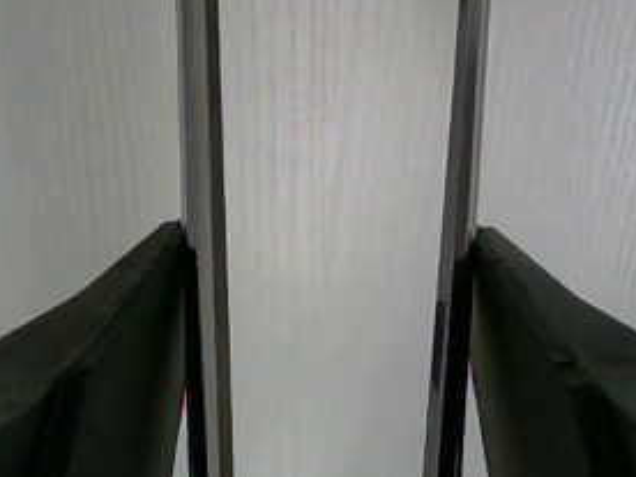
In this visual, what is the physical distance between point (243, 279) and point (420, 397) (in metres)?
0.075

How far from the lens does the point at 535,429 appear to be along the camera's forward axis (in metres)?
0.100

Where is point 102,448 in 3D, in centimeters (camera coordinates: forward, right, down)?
(9.4, -2.2, 2.1)

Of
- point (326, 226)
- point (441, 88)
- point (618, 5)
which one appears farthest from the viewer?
point (326, 226)

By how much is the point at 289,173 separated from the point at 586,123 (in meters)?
0.095

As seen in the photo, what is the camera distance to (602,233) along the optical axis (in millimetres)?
282

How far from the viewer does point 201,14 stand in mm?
274

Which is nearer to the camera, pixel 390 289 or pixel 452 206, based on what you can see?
pixel 452 206

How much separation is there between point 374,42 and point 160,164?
85 mm

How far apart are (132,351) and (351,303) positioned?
0.690 feet

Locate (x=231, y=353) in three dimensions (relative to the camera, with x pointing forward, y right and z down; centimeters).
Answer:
(33.1, -3.1, 4.0)

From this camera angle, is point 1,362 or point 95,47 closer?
point 1,362

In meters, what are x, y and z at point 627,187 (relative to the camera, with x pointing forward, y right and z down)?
(0.274, 0.096, -0.016)

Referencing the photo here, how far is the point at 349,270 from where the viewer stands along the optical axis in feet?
1.005

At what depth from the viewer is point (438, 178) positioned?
0.284 metres

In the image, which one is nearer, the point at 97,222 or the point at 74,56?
the point at 74,56

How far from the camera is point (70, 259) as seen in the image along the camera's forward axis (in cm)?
32.6

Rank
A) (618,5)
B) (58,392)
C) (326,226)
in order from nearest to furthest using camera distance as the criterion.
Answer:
(58,392) < (618,5) < (326,226)

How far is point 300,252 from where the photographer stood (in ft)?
1.005

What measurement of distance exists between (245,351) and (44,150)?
99 mm

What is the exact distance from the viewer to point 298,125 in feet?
0.936

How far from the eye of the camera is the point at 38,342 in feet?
0.318

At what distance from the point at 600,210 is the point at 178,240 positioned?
7.13 inches
